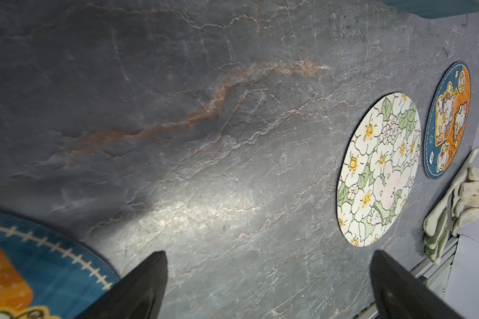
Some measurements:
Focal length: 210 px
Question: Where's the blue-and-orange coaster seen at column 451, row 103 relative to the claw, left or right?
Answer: Pretty sure it's right.

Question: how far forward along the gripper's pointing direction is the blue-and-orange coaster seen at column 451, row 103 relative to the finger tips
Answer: Something like 0.254 m.

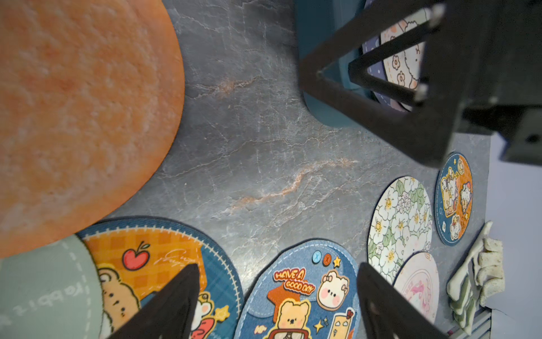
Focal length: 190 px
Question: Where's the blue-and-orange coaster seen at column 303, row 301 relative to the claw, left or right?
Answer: Pretty sure it's right.

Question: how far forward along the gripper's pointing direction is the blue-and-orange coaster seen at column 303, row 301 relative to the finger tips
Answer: Something like 0.066 m.

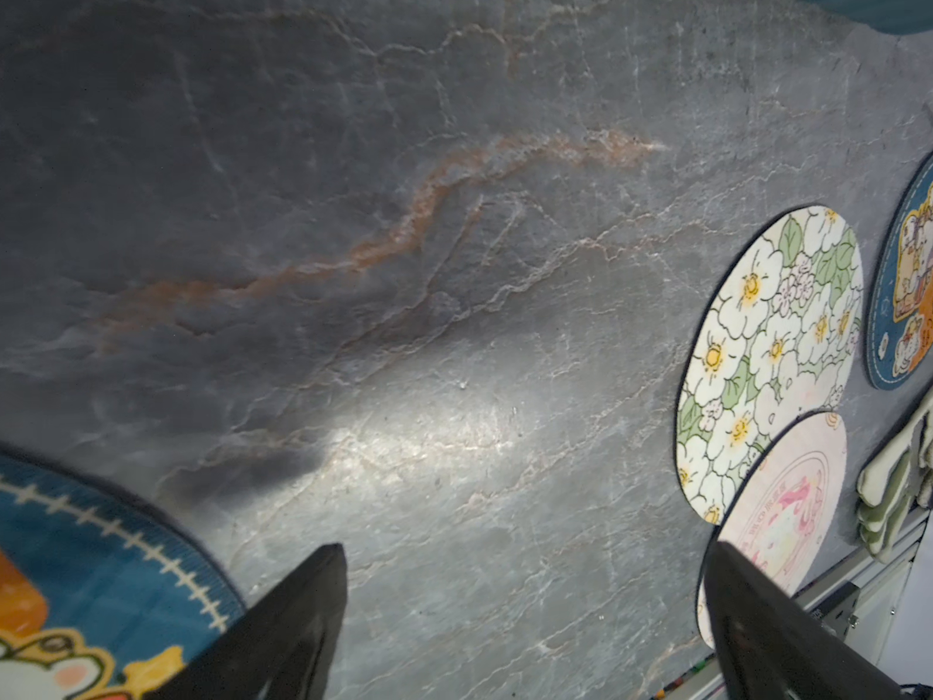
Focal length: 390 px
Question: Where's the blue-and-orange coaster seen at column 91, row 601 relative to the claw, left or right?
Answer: Pretty sure it's left.

